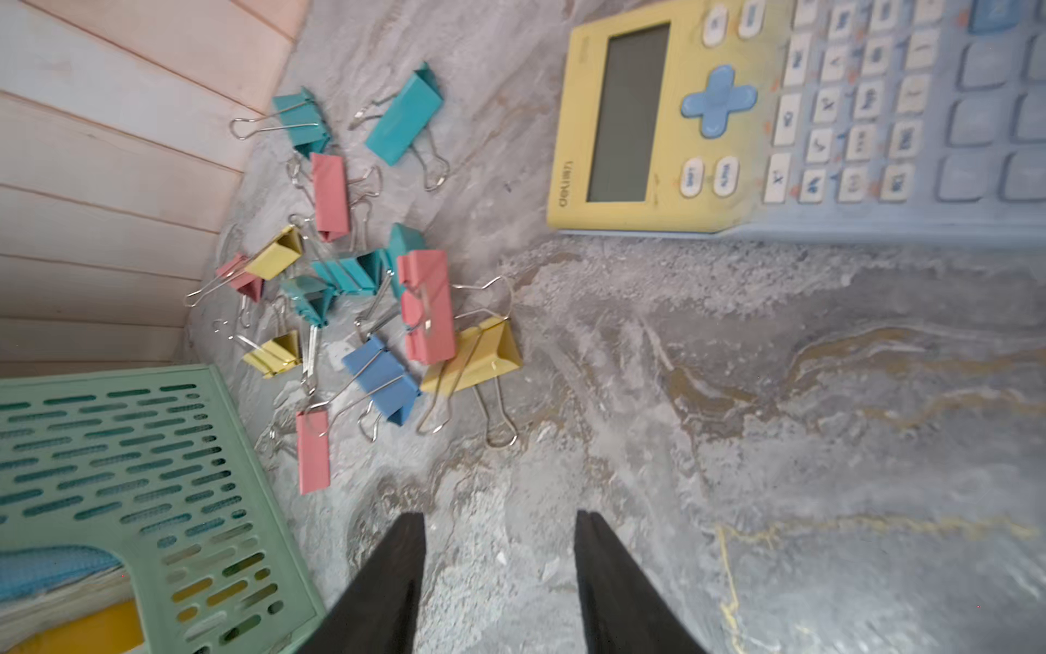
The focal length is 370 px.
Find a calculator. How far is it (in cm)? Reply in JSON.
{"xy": [840, 121], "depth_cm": 10.9}
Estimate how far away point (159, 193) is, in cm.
35.9
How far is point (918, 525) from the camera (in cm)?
10.8
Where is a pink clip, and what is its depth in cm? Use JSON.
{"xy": [426, 305], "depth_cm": 17.7}
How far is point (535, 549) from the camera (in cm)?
17.7
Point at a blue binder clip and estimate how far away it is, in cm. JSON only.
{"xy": [415, 105], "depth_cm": 20.4}
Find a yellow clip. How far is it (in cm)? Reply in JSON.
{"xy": [281, 253], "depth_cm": 28.4}
